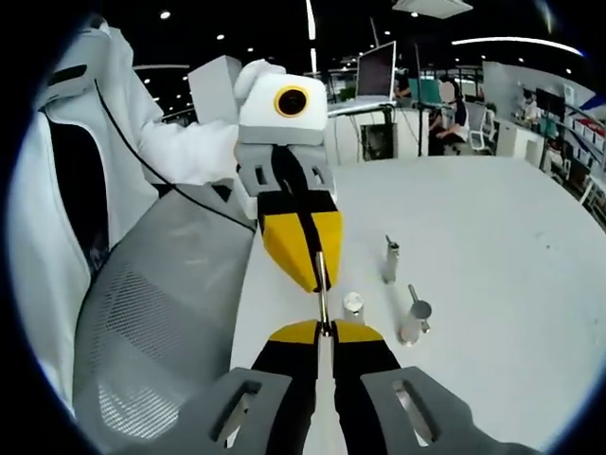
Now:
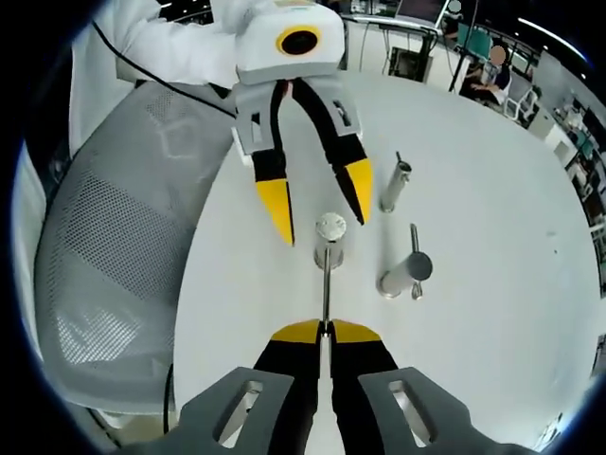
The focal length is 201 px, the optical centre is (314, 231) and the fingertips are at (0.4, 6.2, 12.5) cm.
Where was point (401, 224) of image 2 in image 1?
[403, 288]
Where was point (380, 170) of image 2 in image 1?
[377, 252]
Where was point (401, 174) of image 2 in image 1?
[393, 252]
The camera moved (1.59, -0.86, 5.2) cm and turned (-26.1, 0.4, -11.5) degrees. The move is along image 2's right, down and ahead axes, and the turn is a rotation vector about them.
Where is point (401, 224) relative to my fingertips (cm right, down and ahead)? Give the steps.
Match in image 1: (403, 288)
Lens distortion: too large to triangulate
Depth ≈ 19.5 cm
Right of the camera ≈ 9.1 cm
Down from the camera ≈ -0.8 cm
From the fingertips = (right, down, depth) - fingertips = (9.1, -0.8, 19.5) - (0.4, 6.2, 12.5) = (8.7, -7.0, 7.0) cm
Would closing now pinch that exact spot? no
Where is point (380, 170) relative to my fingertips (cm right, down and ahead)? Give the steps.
Match in image 1: (377, 252)
Lens distortion: small
Without the rotation = (377, 252) rotated by (26.1, -0.4, 11.5) degrees = (382, 171)
Parallax in x = 382 - 380 = 2 px, too small to triangulate
Depth ≈ 22.8 cm
Right of the camera ≈ 8.0 cm
Down from the camera ≈ -7.5 cm
From the fingertips = (right, down, depth) - fingertips = (8.0, -7.5, 22.8) - (0.4, 6.2, 12.5) = (7.6, -13.7, 10.3) cm
Would closing now pinch that exact spot? no
